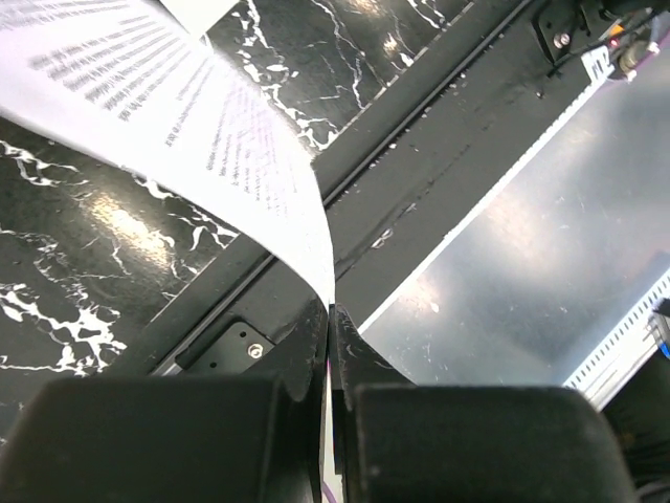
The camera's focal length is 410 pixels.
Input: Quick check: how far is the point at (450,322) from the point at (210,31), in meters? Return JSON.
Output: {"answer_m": 0.384}
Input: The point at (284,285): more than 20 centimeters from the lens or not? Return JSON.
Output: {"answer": true}
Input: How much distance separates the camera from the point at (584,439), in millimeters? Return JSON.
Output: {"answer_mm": 31}
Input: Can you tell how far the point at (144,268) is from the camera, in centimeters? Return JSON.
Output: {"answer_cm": 34.5}
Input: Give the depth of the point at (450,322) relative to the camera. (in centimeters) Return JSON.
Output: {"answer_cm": 48.5}
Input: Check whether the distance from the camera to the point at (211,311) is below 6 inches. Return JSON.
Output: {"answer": false}
